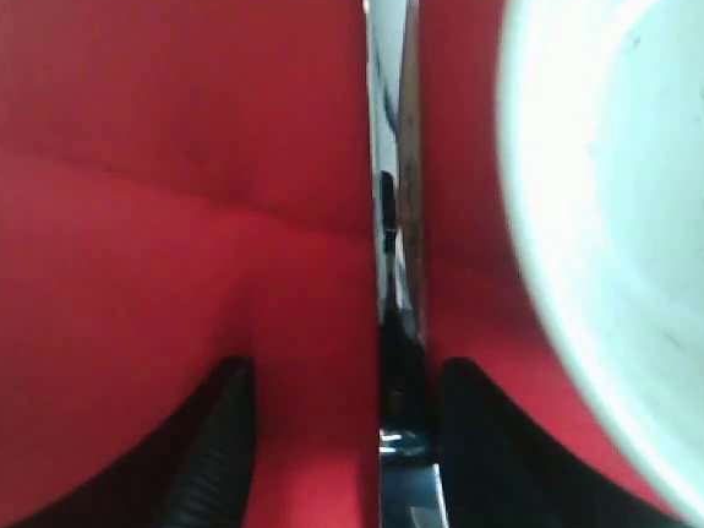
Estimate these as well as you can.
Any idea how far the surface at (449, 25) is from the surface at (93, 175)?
~7.7 centimetres
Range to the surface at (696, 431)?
~12.2 centimetres
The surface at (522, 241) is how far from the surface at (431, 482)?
~5.1 centimetres
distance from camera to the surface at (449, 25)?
~11.8 centimetres
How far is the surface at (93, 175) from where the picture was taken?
~11.9 centimetres
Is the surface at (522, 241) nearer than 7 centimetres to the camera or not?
no
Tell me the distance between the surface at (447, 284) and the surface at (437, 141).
~2.9 centimetres
